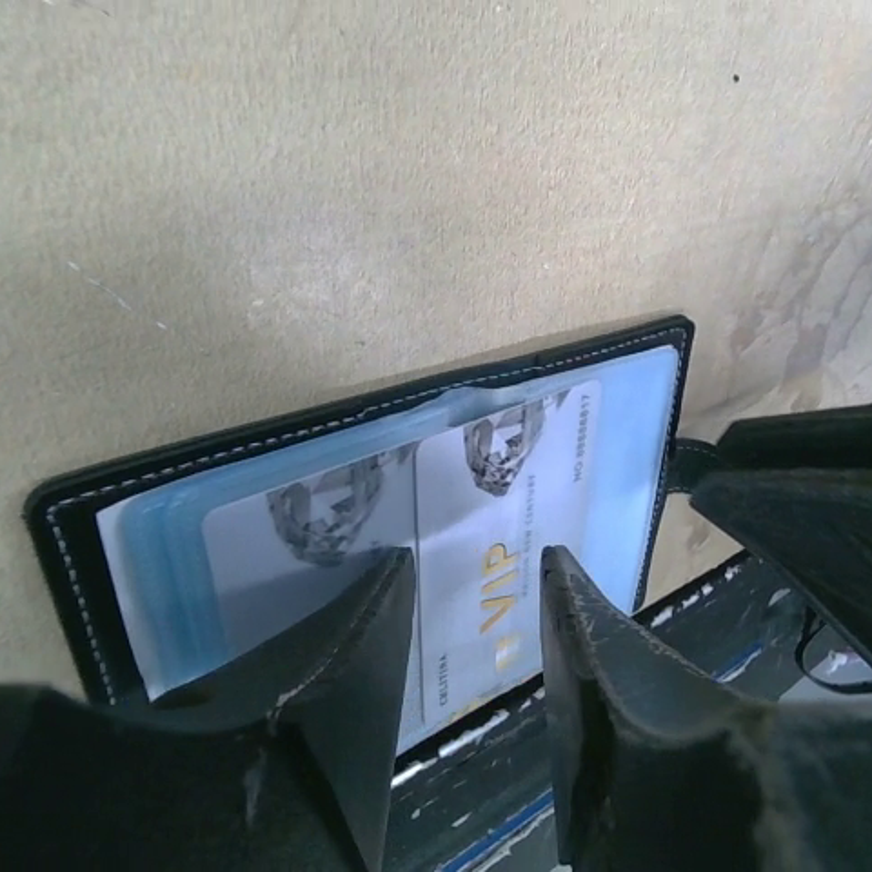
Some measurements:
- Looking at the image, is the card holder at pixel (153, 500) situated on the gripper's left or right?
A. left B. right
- A
